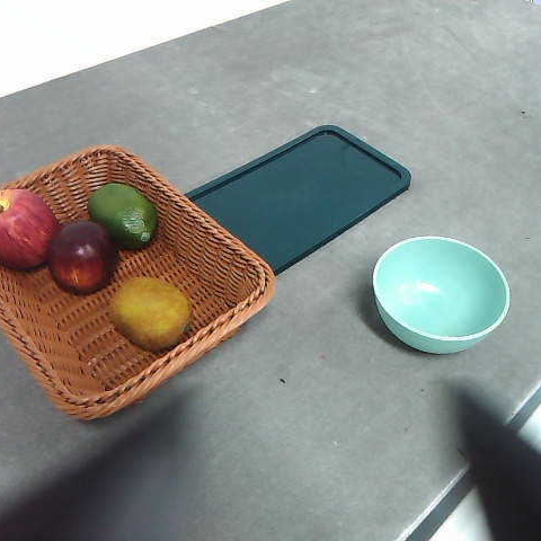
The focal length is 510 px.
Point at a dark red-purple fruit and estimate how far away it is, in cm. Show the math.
Pixel: (82, 255)
Edges: (71, 225), (93, 292)
Size in pixels = sqrt((93 - 71)^2 + (292 - 225)^2) = 71 px
Actual size: about 6.4 cm
Depth = focal length * actual size / size in pixels = 510 * 6.4 / 71 = 46.0 cm
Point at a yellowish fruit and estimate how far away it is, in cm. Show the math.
Pixel: (150, 312)
Edges: (116, 291), (184, 332)
Size in pixels = sqrt((184 - 116)^2 + (332 - 291)^2) = 79 px
Actual size: about 6.7 cm
Depth = focal length * actual size / size in pixels = 510 * 6.7 / 79 = 43.3 cm
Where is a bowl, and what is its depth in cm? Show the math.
Pixel: (443, 293)
Edges: (391, 246), (484, 339)
Size in pixels = sqrt((484 - 391)^2 + (339 - 246)^2) = 132 px
Actual size: about 12.1 cm
Depth = focal length * actual size / size in pixels = 510 * 12.1 / 132 = 46.8 cm
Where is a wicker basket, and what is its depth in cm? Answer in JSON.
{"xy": [20, 327], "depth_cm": 40.6}
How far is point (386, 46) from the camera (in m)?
0.876
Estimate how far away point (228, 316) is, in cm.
41.3
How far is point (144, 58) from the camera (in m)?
0.830
